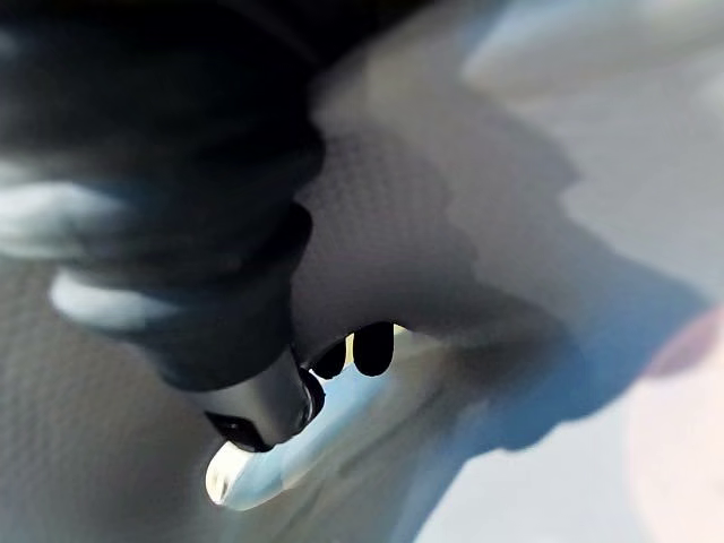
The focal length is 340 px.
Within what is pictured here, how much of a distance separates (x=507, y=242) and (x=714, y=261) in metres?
0.051

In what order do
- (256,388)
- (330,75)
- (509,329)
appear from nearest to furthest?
(330,75) → (256,388) → (509,329)

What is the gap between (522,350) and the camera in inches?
4.81

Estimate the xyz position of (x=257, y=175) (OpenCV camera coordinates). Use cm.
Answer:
(-1.3, -1.5, 4.6)

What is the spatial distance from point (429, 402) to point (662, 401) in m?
0.076

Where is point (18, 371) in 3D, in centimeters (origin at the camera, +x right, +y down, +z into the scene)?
(-6.3, 1.6, 6.3)

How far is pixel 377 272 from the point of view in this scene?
3.54 inches

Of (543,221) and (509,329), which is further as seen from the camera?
(509,329)

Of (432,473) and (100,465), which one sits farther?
(432,473)

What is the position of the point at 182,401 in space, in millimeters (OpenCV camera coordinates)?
(-43, 30, 86)

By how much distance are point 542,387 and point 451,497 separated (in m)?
0.054

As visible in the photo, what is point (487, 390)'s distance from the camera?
0.425 feet

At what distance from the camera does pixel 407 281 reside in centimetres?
9.6

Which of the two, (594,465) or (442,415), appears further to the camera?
(442,415)

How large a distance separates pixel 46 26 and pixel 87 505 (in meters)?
0.105

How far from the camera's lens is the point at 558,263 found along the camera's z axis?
9.0cm

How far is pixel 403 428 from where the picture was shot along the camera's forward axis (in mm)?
137

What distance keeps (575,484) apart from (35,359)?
0.122 m

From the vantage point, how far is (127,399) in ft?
0.258

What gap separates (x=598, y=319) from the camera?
105 millimetres

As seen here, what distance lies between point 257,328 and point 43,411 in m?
0.051

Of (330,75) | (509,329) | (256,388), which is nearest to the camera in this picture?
(330,75)

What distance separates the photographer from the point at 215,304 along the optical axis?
5.3cm
